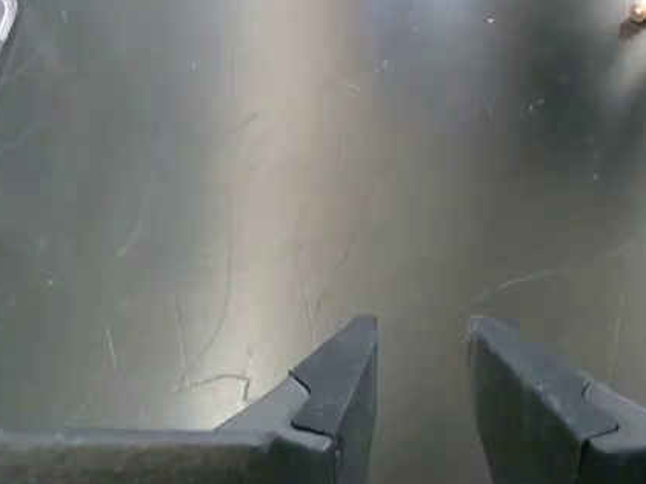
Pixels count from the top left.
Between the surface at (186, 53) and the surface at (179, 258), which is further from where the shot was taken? It's the surface at (186, 53).
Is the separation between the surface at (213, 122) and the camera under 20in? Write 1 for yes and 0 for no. 1
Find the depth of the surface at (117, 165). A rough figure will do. Roughly 10in from the viewpoint.
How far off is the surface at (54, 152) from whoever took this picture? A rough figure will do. That's 10in.
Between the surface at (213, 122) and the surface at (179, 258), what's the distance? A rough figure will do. Somewhere around 3in.
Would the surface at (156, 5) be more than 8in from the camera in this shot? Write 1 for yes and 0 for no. 1
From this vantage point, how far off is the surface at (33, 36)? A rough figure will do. I'd estimate 11in.
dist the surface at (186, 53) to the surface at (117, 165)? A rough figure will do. About 3in.
